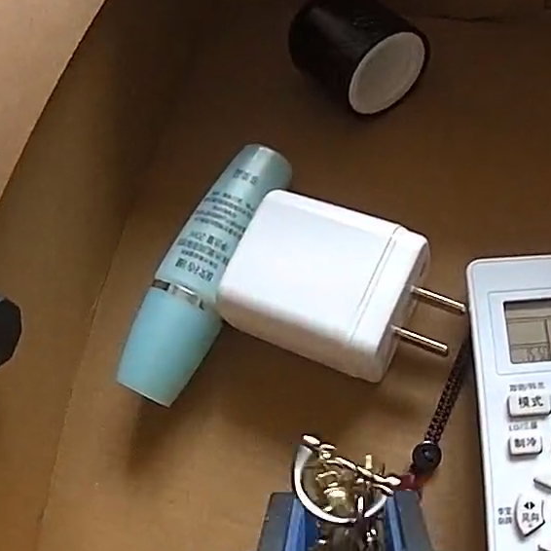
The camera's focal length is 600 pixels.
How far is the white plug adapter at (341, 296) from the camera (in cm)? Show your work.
True span ≈ 4.3 cm
Edges: (316, 360), (373, 217)
Apparent span = sqrt((373 - 316)^2 + (360 - 217)^2) = 154 px
Distance from the camera = focal length * true span / apparent span = 600 * 4.3 / 154 = 16.8 cm
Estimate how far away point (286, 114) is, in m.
0.206
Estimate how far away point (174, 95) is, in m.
0.215
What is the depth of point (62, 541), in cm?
18.4
